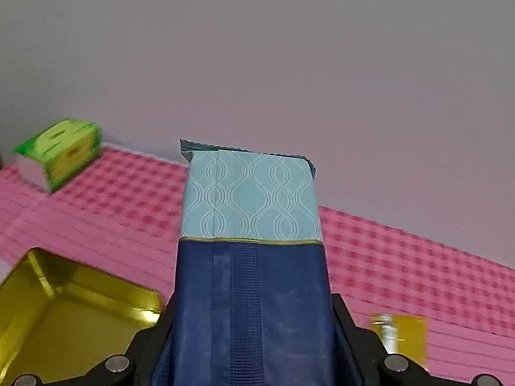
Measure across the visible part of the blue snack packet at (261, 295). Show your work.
Actual size ≈ 5.0 cm
Endpoints: (174, 303), (329, 289)
Size in pixels = √((329 - 174)² + (303 - 289)²) = 156 px
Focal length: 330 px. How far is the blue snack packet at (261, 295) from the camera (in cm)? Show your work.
Distance = focal length · actual size / size in pixels = 330 · 5.0 / 156 = 10.6 cm
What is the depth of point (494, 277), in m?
0.427
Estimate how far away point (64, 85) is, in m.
0.521
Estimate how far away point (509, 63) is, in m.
0.286
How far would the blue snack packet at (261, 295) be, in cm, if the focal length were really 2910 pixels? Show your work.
Distance = focal length · actual size / size in pixels = 2910 · 5.0 / 156 = 93.3 cm
